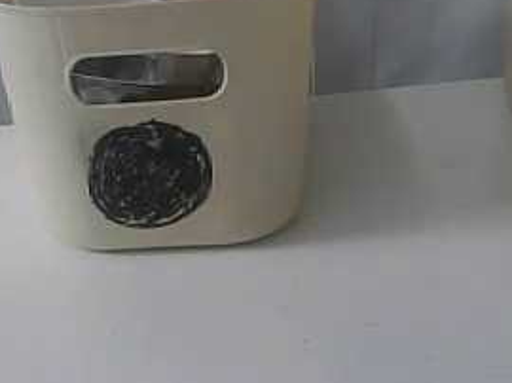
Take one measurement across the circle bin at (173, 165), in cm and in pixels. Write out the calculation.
Physical size ≈ 15.7 cm
Opposite edges: (4, 83), (310, 65)
Size in pixels = sqrt((310 - 4)^2 + (83 - 65)^2) = 307 px
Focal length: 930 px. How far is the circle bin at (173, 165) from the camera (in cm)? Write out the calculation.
Depth = focal length * physical size / size in pixels = 930 * 15.7 / 307 = 47.6 cm
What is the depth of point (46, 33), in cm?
44.9
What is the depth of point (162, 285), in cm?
49.9
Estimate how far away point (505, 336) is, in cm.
43.4
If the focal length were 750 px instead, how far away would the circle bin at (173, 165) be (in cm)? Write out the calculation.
Depth = focal length * physical size / size in pixels = 750 * 15.7 / 307 = 38.4 cm
